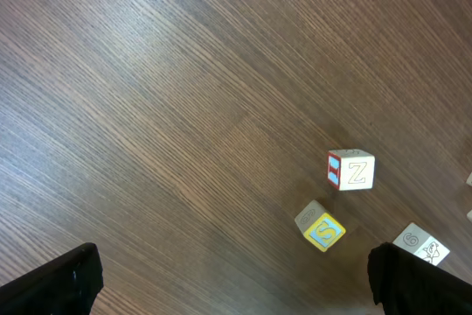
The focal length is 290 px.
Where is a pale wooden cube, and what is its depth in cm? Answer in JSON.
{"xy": [350, 167], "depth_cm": 24.3}
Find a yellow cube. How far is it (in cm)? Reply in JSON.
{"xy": [322, 228], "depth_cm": 25.4}
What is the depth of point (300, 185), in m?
0.276
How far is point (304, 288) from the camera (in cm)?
30.4
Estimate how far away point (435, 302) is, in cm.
6.8
